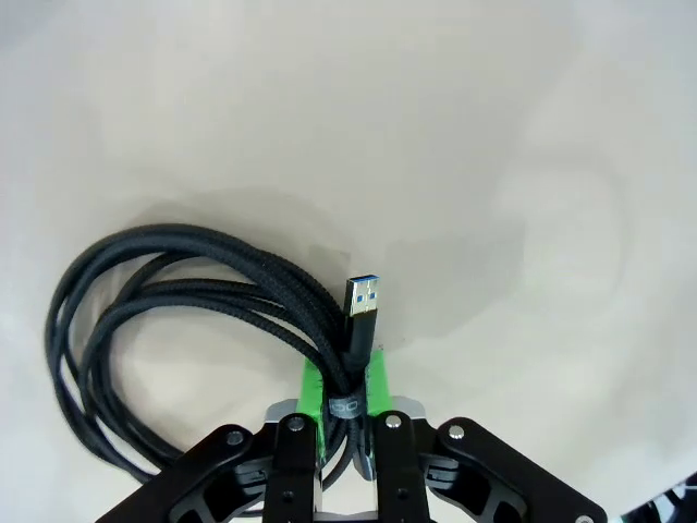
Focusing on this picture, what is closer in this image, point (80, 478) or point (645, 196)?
point (645, 196)

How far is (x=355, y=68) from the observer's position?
115 millimetres

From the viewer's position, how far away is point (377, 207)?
133 mm

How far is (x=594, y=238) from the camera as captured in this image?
149 millimetres

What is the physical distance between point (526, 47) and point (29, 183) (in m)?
0.191

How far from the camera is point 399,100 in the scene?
0.120 meters

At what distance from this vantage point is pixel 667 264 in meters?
0.161

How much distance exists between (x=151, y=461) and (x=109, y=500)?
0.074 meters

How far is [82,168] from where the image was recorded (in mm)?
114

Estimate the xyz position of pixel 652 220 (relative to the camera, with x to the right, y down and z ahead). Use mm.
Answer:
(148, -23, 150)

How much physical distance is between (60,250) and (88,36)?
0.080 metres

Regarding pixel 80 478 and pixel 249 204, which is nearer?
pixel 249 204

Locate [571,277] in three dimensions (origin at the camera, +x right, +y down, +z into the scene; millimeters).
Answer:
(98, 4, 154)

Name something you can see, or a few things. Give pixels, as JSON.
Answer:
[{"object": "coiled cable", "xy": [163, 295]}]

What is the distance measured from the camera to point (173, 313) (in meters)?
0.138

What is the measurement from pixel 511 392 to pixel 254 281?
132 millimetres

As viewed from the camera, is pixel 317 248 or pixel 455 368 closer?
pixel 317 248

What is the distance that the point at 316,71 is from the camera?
114 millimetres
